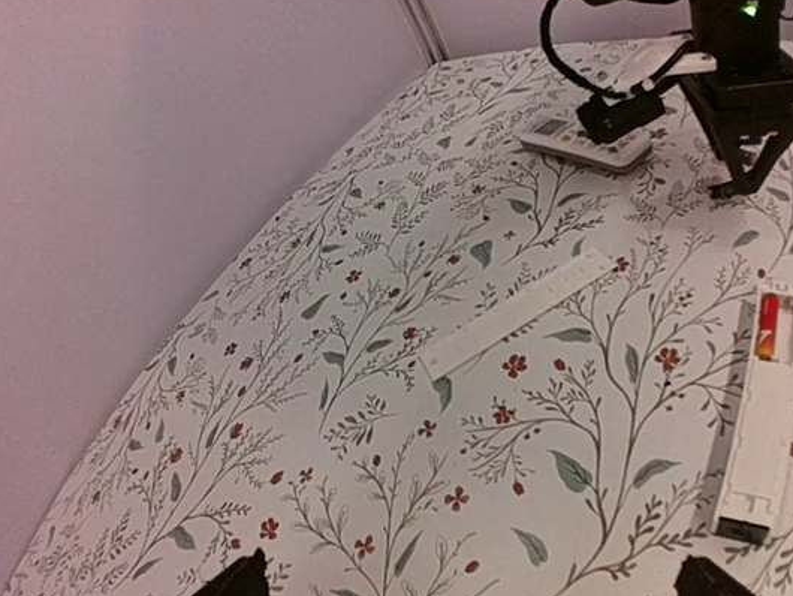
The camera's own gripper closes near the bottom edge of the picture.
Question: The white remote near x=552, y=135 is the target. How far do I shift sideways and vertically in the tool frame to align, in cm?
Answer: 7.4 cm to the right; 6.0 cm up.

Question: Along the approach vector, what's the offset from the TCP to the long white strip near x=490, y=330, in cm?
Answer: 25.4 cm.

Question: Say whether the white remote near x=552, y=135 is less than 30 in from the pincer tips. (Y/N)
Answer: Y.

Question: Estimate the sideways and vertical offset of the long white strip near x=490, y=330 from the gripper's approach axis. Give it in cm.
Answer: 1.2 cm to the right; 6.2 cm down.

